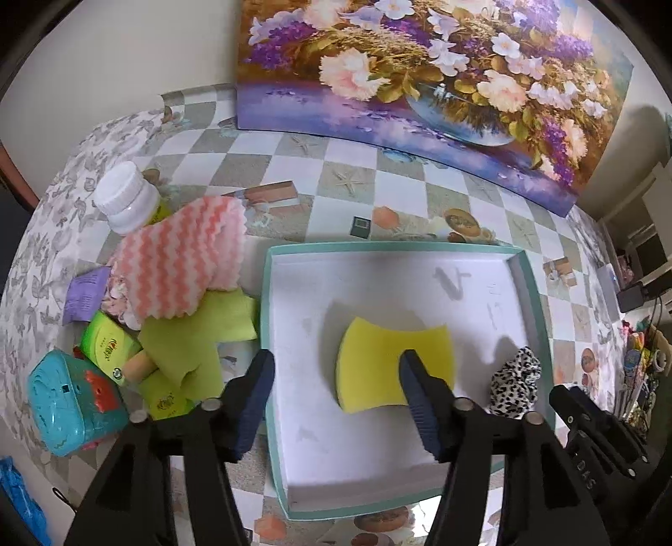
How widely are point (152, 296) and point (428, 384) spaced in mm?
194

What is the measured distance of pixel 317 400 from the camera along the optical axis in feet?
0.66

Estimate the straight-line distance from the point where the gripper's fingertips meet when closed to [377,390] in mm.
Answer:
73

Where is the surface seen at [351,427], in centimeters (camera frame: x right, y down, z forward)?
(1.4, 11.8, 19.5)

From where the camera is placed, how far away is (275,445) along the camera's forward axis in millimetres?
168

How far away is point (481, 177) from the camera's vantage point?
0.32 m

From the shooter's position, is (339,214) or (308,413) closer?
(308,413)

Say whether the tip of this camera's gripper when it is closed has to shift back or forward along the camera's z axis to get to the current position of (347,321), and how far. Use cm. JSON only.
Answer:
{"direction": "forward", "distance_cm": 9.7}

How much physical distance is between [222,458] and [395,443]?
0.602 ft

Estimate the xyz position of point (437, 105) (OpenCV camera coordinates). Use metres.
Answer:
(0.133, -0.238, 0.252)

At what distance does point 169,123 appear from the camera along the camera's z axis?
0.32 metres

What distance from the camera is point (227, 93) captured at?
29.4 cm

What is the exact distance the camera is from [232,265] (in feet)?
0.74

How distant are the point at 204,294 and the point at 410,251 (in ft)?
0.64

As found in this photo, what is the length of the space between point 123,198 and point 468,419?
0.845ft

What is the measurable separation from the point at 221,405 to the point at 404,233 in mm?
247

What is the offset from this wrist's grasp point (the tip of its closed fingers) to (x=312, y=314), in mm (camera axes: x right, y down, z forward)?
(-20, -12, 95)

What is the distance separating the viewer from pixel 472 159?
11.95 inches

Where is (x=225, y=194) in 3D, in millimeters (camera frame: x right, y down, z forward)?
(-127, -109, 266)

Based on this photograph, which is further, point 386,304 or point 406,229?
point 406,229

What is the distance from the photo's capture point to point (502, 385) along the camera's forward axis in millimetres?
184

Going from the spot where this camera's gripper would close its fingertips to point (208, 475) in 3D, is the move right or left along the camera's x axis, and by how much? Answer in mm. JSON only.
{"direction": "left", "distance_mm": 32}

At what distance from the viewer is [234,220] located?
235 mm

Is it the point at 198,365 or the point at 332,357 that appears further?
the point at 332,357

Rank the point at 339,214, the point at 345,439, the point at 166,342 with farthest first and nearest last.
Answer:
the point at 339,214 > the point at 345,439 > the point at 166,342

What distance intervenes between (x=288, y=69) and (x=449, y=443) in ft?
1.24

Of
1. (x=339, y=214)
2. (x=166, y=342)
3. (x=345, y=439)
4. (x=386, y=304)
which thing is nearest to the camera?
(x=166, y=342)
